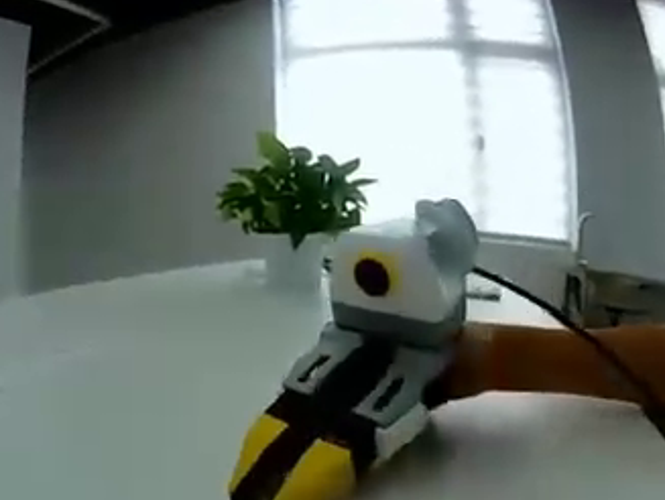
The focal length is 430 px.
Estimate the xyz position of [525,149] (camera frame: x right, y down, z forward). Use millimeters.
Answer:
(1096, -599, 2214)

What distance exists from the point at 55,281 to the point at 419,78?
3213 millimetres

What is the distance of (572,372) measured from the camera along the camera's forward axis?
0.924 feet

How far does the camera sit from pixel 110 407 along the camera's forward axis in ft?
0.934

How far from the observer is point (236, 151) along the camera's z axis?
2.589 metres

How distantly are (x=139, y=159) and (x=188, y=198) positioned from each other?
1.738 ft

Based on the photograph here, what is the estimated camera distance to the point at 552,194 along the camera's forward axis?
7.133 ft

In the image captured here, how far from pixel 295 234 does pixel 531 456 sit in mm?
715

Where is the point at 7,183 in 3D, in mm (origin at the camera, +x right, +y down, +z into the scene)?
(-2050, -548, 2209)

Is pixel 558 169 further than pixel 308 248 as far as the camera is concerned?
Yes

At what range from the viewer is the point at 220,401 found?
12.50 inches

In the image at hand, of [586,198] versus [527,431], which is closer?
[527,431]

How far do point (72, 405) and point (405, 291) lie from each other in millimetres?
267

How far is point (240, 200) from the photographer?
1025mm

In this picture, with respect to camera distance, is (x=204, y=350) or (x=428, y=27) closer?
(x=204, y=350)

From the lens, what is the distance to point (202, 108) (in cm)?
264.0

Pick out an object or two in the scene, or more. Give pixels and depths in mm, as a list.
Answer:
- green plant [293, 192]: 963 mm
- white pot [295, 263]: 967 mm

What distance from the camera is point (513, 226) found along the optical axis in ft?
7.357
